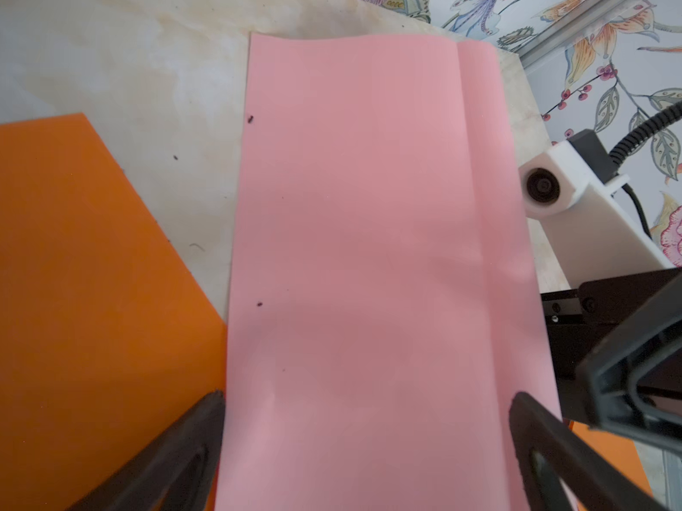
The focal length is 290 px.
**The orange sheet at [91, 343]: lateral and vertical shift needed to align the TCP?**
Left by 7.8 cm; up by 2.8 cm.

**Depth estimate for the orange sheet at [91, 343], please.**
8.2 cm.

